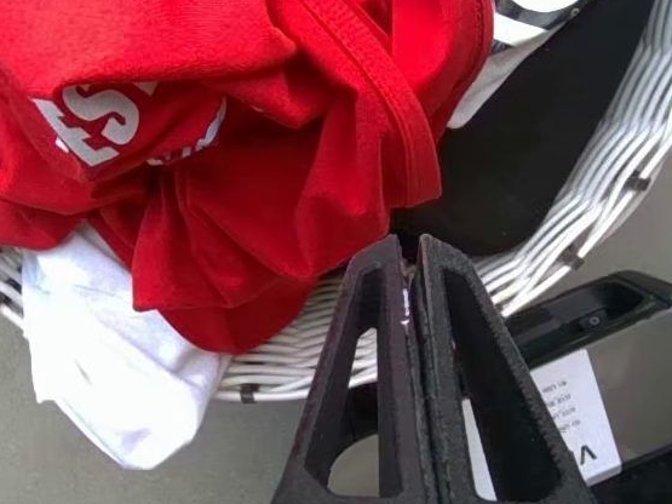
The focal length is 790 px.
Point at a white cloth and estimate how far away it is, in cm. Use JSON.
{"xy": [124, 374], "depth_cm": 33.7}
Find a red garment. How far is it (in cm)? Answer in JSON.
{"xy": [199, 15], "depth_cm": 20.1}
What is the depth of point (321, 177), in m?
0.249
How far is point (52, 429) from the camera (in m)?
0.700
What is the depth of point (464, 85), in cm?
27.3
